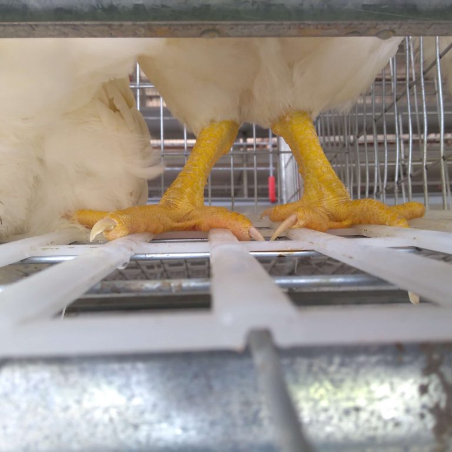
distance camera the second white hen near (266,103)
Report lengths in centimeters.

26.5 centimeters.

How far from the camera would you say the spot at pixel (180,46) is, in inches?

9.2 inches.

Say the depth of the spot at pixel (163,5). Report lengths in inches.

5.8 inches.

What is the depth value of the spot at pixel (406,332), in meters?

0.105 meters.

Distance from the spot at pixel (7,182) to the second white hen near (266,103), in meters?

0.123 meters.

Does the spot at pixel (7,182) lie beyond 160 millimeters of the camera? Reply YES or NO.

YES.

